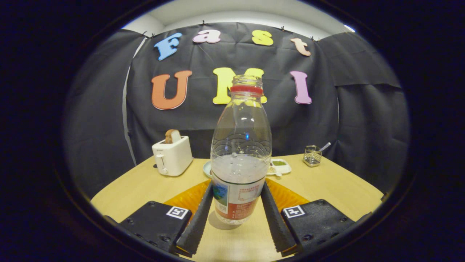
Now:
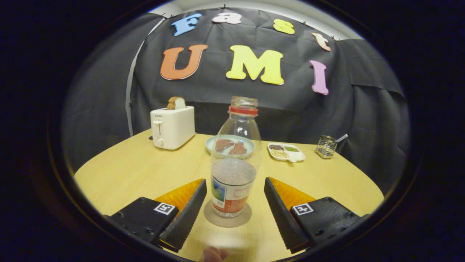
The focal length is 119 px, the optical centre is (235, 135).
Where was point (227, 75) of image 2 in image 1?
[214, 101]
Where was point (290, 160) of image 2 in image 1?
[277, 174]
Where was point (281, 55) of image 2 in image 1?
[262, 72]
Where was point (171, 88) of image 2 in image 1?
[165, 117]
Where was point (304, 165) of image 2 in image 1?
[292, 176]
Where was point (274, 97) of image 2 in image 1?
hidden
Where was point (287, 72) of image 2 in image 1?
[269, 89]
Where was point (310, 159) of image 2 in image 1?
[297, 170]
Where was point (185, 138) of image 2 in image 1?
[185, 164]
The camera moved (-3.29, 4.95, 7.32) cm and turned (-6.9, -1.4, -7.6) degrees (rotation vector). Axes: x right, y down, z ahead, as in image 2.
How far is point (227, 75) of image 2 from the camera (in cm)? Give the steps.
Match in image 1: (214, 101)
Lens distortion: too large to triangulate
Estimated depth ≈ 57.5 cm
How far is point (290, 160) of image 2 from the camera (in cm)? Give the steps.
Match in image 1: (277, 174)
Lens distortion: too large to triangulate
Estimated depth ≈ 38.1 cm
